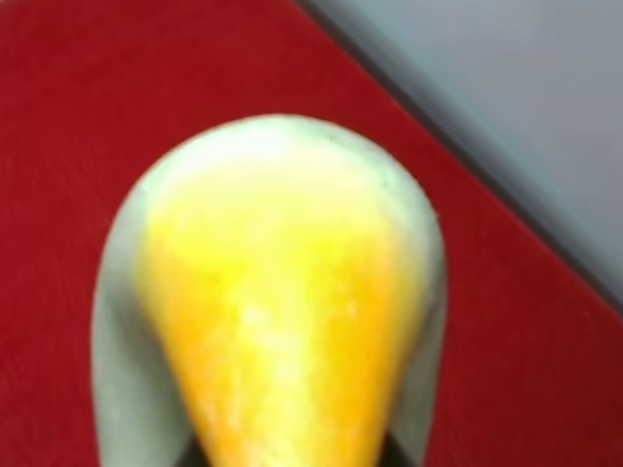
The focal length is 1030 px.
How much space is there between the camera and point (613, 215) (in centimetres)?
35.5

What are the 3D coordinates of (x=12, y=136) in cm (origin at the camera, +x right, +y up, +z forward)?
(-11.5, 3.7, 39.1)

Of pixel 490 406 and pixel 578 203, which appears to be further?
pixel 578 203

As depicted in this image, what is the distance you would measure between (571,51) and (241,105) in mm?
129

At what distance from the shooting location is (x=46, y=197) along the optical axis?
37.5 cm

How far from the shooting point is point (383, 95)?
1.329 feet

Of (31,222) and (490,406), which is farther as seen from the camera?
(31,222)

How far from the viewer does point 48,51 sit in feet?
1.37

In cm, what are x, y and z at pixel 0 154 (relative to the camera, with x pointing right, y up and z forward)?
(-11.8, 3.0, 38.6)

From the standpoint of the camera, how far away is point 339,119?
0.40 m

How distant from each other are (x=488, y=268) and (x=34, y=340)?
156 millimetres

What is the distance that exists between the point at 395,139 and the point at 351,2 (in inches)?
3.32

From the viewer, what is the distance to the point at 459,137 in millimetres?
411

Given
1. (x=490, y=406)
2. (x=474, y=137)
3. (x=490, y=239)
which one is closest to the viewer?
(x=490, y=406)

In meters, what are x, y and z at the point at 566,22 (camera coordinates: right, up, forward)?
(0.081, 0.067, 0.331)

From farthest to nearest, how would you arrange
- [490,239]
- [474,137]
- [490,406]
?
[474,137] > [490,239] > [490,406]

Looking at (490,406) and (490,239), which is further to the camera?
(490,239)

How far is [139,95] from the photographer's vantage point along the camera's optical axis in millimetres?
404

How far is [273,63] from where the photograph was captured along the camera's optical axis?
41.5 cm

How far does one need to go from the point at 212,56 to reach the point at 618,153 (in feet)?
0.55

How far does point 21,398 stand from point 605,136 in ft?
0.68

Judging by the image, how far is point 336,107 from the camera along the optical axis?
402 mm
